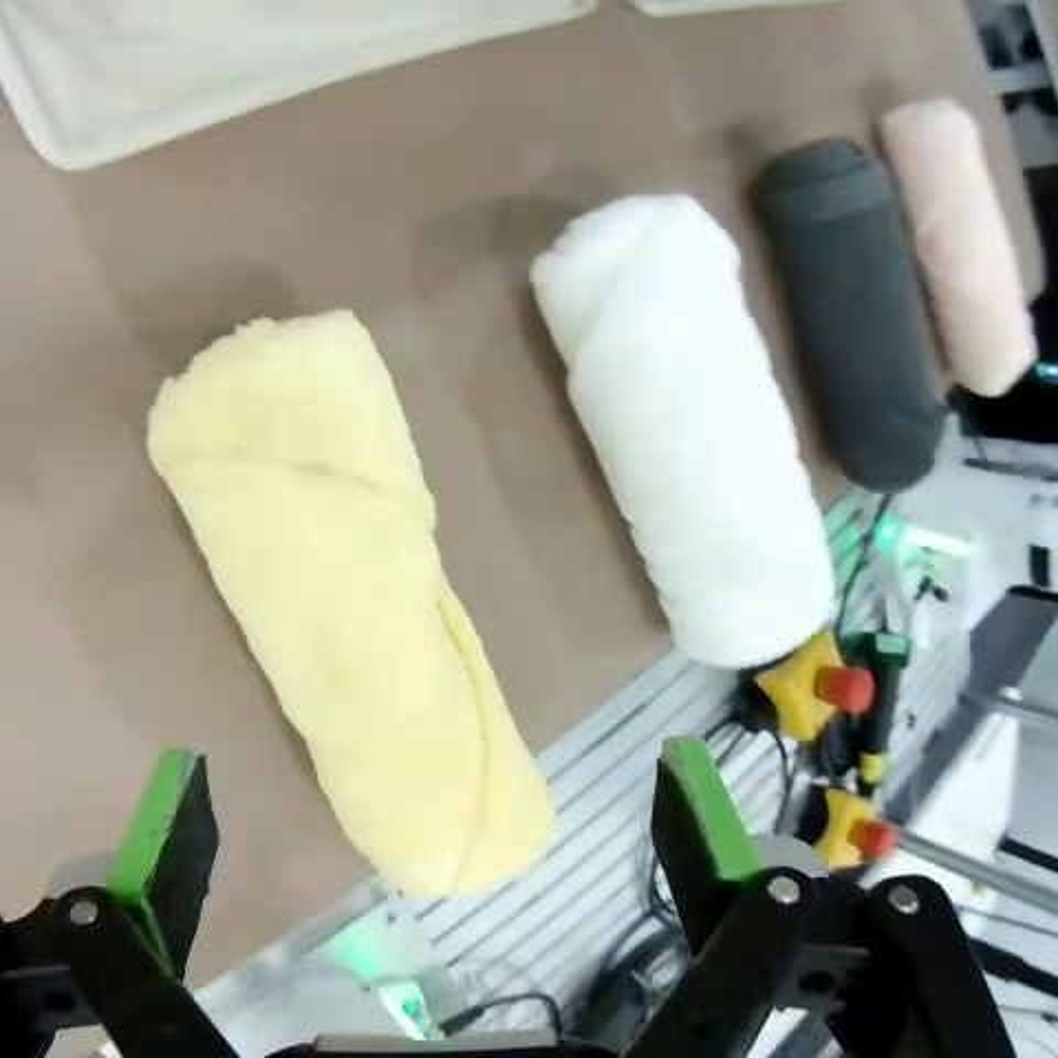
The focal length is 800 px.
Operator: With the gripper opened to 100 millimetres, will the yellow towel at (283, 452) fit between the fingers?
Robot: yes
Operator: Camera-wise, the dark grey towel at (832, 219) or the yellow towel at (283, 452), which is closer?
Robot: The closer one is the yellow towel.
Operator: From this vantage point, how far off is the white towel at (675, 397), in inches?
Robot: The camera is 11.9 inches from the white towel at (675, 397).
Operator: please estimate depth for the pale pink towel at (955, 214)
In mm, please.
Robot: Approximately 433 millimetres.
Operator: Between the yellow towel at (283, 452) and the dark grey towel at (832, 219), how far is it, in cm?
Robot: They're about 32.0 centimetres apart.
